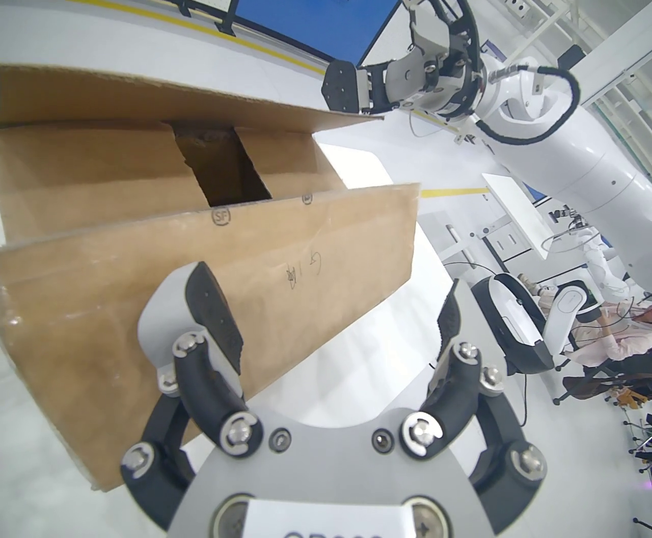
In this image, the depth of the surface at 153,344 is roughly 79 mm.
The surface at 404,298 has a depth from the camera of 555 mm.
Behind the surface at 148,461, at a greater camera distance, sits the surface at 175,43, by 1327 mm.
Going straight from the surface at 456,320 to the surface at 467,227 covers 2971 mm.
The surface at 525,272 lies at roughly 2592 mm from the camera.
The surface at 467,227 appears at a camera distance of 2649 mm.
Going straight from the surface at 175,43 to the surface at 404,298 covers 2028 mm.
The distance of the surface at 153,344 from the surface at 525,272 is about 3331 mm.
